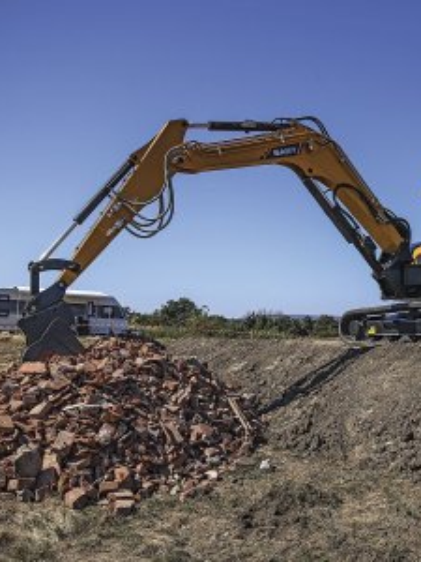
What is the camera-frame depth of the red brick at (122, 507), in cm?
644.9
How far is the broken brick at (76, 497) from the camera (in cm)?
660.5
